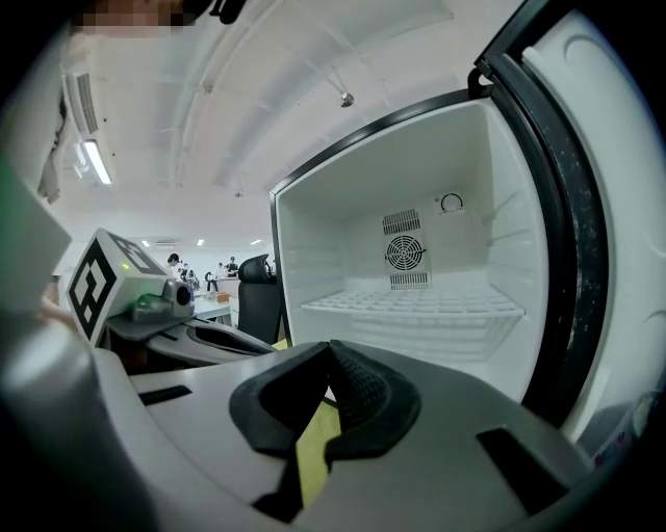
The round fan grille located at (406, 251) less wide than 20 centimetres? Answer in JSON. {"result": true}
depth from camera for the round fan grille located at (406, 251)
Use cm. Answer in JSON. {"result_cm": 34.3}
